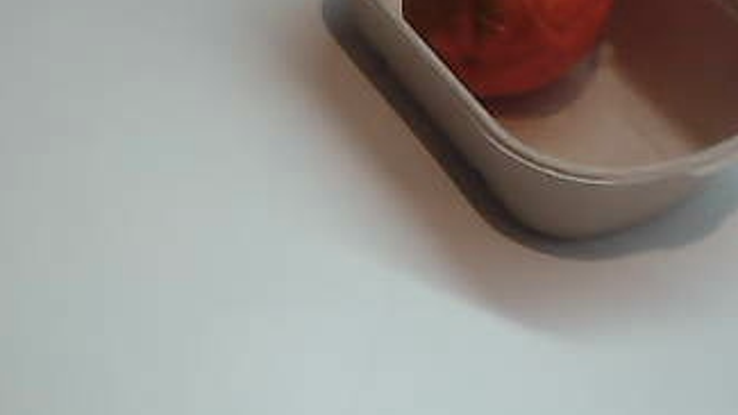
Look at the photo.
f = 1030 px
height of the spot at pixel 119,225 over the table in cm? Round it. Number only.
0
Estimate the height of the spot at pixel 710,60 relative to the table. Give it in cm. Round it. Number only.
3
